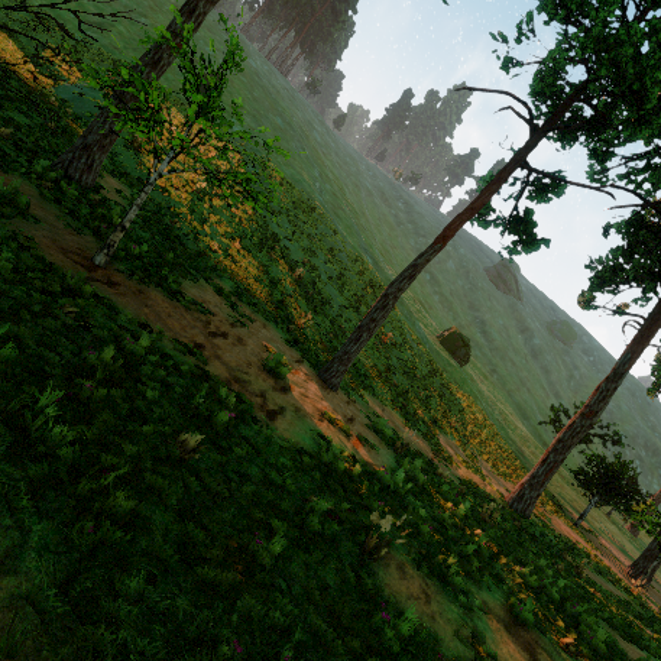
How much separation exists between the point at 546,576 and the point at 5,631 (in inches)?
489

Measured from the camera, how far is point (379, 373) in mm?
23551

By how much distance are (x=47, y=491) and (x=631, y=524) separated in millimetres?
59407

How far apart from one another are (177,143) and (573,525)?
30905 mm

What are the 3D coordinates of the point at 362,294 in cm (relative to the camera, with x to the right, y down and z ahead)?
(230, -264, 3314)

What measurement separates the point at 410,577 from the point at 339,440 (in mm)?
3742

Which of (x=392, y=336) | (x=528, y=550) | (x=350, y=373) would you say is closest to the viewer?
(x=528, y=550)

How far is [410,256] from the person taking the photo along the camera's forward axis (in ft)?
250

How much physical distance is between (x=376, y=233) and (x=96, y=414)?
66.7 metres

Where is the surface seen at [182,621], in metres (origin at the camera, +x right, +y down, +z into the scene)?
(-1.23, 2.42, 3.94)

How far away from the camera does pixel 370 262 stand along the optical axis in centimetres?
4427

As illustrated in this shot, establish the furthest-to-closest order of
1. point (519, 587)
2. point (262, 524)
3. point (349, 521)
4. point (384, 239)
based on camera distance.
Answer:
point (384, 239)
point (519, 587)
point (349, 521)
point (262, 524)

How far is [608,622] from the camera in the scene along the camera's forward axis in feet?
38.8

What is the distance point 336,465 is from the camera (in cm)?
844

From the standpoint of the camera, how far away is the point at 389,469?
10.8 metres

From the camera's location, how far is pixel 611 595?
17.2 meters

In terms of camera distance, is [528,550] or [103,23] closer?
[528,550]

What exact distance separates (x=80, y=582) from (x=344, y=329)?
22.3m

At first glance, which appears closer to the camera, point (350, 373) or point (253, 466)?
point (253, 466)

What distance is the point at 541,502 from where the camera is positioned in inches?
1079

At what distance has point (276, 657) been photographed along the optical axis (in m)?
4.24

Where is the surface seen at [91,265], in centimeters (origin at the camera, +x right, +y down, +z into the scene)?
(-483, -133, 937)

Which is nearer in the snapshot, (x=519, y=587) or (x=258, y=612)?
(x=258, y=612)
